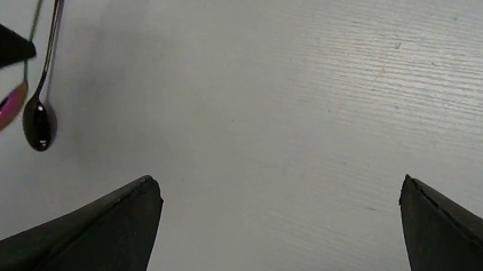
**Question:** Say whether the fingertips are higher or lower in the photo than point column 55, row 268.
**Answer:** Higher

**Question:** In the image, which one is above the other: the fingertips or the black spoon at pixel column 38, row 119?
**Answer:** The black spoon at pixel column 38, row 119

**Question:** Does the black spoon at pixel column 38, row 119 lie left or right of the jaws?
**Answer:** Left

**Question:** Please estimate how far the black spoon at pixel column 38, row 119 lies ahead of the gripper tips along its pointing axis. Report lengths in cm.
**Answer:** 21.8 centimetres

